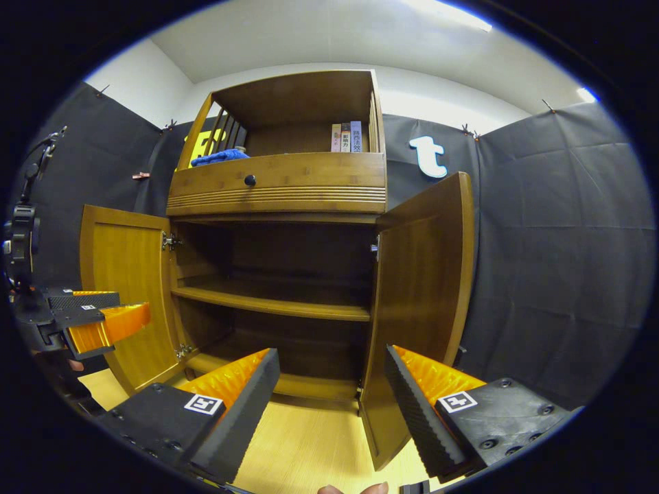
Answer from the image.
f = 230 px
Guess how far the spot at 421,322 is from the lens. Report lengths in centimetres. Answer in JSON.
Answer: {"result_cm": 20.2}
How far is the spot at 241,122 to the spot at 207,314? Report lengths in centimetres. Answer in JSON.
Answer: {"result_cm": 91.4}
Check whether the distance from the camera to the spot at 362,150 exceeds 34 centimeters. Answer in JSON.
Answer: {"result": true}
